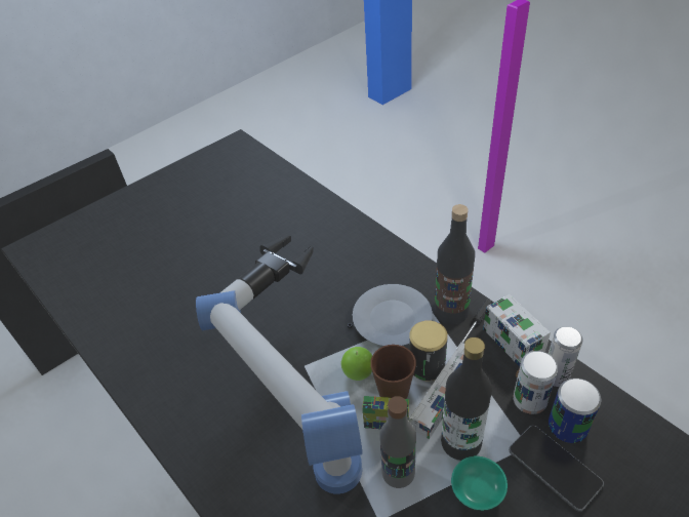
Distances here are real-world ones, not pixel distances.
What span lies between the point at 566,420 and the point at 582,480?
0.107 metres

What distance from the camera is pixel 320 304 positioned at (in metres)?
1.397

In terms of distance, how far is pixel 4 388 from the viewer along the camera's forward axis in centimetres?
245.4

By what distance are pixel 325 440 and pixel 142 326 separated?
742mm

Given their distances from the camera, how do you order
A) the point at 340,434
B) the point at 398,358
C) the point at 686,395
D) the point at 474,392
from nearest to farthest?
the point at 340,434 → the point at 474,392 → the point at 398,358 → the point at 686,395

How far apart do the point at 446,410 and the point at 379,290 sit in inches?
16.36

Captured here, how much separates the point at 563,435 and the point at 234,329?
625 mm

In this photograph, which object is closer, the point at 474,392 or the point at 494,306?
the point at 474,392

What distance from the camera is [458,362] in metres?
1.210

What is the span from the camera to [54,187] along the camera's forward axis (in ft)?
6.911

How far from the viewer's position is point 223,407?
1.227 m

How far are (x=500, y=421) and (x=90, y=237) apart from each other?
111.5 centimetres

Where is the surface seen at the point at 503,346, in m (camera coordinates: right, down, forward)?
(0.333, 0.183, 1.262)

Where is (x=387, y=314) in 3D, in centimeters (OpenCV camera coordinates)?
(9.5, 12.4, 135.5)

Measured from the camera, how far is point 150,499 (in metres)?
2.091

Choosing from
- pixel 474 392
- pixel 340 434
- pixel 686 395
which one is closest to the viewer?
pixel 340 434

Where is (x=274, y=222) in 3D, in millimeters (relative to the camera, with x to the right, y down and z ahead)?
(-181, -94, 1604)

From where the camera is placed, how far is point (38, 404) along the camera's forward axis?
7.838 feet

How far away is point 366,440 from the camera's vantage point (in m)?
1.152

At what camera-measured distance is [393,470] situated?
1.036 metres

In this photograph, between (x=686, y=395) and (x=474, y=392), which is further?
(x=686, y=395)

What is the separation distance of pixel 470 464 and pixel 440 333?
9.57 inches

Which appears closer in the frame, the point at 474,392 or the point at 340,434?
the point at 340,434
